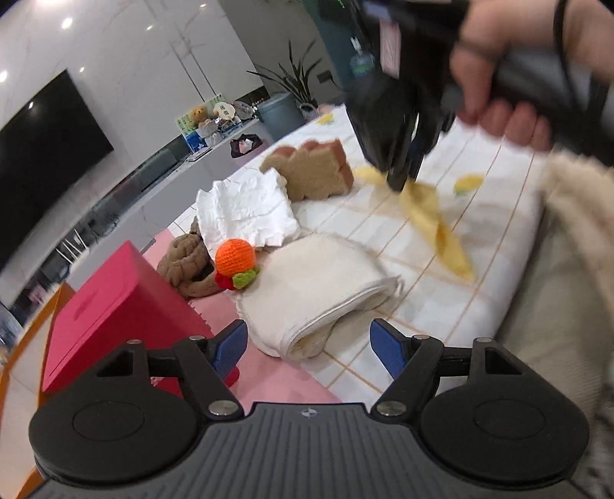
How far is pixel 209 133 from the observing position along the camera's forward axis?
1.67 meters

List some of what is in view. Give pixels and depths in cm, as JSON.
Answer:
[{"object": "yellow cloth", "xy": [434, 227], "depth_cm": 22.5}, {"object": "crocheted orange", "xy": [235, 257], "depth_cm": 26.9}, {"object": "red box", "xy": [115, 315], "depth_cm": 14.4}, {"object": "checked cloth", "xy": [495, 246], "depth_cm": 19.7}, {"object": "folded cream towel", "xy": [322, 284], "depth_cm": 24.0}, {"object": "white crumpled cloth", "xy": [246, 211], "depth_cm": 33.9}]

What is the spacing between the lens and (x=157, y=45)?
4.373 ft

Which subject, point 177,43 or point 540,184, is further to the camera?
point 177,43

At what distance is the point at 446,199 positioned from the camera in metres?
0.26

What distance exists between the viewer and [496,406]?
5.2cm

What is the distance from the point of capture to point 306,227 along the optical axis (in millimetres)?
328

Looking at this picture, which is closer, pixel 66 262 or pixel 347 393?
pixel 347 393

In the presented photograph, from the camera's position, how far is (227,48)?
5.368 feet

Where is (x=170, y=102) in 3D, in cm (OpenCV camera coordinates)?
(-93.5, -103.9, 155.7)

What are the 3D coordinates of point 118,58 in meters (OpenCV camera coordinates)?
(-1.247, -1.296, 1.209)

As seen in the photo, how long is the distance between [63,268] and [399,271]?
203.7cm

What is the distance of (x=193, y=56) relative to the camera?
1.52 m

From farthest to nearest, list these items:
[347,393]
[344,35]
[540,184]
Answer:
1. [344,35]
2. [540,184]
3. [347,393]

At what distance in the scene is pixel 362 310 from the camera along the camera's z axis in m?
0.21

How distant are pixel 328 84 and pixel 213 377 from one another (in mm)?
2696

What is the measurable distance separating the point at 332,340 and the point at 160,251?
0.40m

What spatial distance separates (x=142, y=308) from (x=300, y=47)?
2.55 m
